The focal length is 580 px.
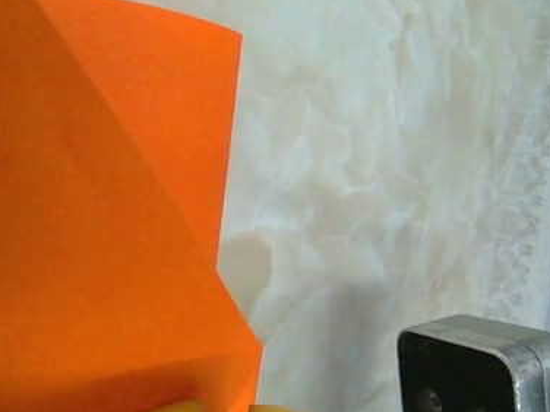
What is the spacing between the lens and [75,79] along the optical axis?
0.071m

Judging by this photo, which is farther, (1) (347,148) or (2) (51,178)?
(1) (347,148)

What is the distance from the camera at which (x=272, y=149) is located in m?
0.130

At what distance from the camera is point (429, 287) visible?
0.247 m

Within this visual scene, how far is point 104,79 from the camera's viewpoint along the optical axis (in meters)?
0.082

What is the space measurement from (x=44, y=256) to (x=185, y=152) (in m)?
0.034

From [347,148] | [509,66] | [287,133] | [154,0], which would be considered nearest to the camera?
[154,0]

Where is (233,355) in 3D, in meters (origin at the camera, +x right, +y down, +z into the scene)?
(-0.007, 0.026, 0.100)

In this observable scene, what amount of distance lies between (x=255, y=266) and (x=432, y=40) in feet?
0.386

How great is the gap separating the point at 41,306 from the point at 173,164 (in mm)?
34

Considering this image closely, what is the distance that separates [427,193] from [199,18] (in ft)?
0.484

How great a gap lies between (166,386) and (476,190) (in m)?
0.232

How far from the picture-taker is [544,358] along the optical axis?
5.90 inches

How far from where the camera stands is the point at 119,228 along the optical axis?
8.0cm

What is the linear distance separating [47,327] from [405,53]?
0.148 metres

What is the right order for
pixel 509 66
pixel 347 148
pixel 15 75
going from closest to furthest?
pixel 15 75
pixel 347 148
pixel 509 66

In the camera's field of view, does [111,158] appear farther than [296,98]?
No

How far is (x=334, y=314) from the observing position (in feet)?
0.561

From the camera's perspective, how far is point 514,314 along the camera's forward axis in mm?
441

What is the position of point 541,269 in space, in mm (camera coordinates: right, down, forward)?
(237, 57, 534)

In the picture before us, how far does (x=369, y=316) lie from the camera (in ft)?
0.638

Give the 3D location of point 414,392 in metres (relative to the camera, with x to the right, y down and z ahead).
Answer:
(0.041, 0.055, 0.172)

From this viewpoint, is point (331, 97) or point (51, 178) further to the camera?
point (331, 97)
